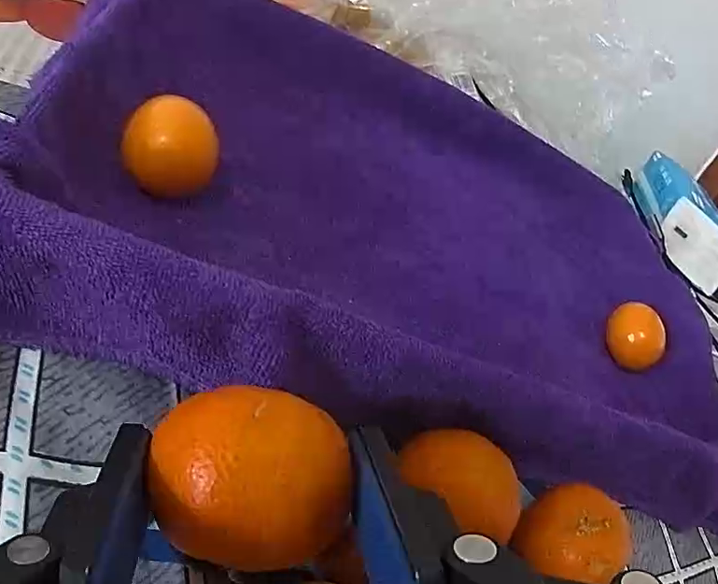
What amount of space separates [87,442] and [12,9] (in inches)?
9.09

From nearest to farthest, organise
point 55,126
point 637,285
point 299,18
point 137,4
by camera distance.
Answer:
point 55,126
point 137,4
point 299,18
point 637,285

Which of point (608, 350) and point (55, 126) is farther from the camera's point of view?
point (608, 350)

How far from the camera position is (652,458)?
0.645 ft

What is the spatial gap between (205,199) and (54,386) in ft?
0.290

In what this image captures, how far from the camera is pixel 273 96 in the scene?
0.261 m

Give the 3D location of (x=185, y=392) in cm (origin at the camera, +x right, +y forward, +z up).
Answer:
(-4.4, 14.1, -2.6)

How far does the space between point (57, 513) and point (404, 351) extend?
0.301ft

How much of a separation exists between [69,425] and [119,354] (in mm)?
22

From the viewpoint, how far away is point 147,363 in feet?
0.439

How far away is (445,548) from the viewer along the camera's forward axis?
0.080 meters

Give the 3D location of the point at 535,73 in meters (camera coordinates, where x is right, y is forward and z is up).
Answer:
(0.140, 0.404, 0.164)

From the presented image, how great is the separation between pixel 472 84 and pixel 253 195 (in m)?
0.209

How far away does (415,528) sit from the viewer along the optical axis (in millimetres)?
85

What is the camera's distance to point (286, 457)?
3.97 inches

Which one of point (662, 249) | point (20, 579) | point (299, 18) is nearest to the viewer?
point (20, 579)

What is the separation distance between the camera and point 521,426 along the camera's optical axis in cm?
16.6

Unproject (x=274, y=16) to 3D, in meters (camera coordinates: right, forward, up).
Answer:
(-0.038, 0.265, 0.139)

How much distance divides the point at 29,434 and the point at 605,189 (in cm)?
35.8

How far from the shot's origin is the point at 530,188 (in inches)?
13.45

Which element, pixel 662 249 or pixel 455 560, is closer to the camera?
pixel 455 560

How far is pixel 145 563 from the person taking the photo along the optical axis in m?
0.109

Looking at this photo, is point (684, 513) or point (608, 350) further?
point (608, 350)
